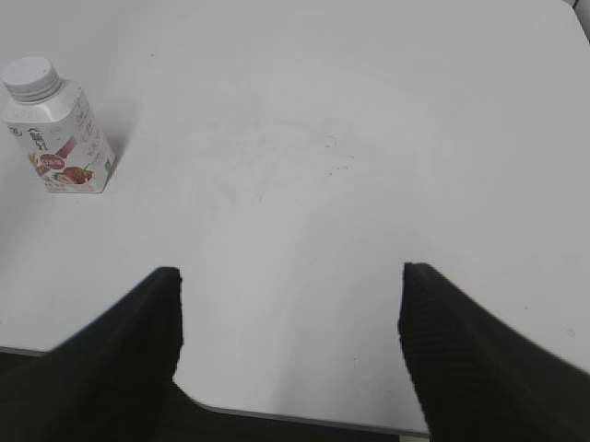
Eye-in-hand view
Q1. The gripper should point straight at the cap. How far must it move in each in-plane direction? Reply in plain English.
A1. 0.199 m to the left and 0.015 m up in the tool frame.

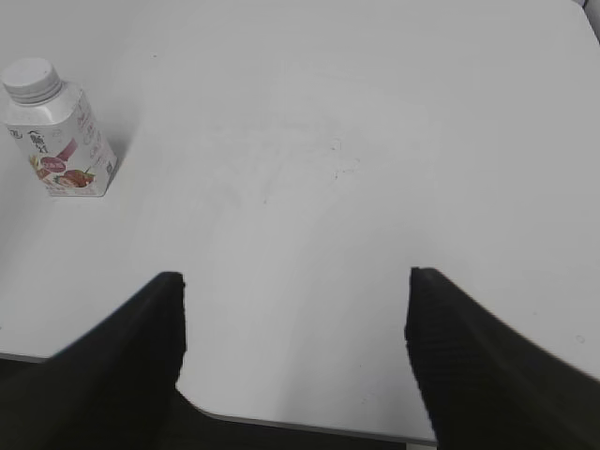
Q2. The gripper should point straight at the cap. How far must it move in each in-plane direction? Reply in plain English.
A2. 0.199 m to the left and 0.015 m up in the tool frame.

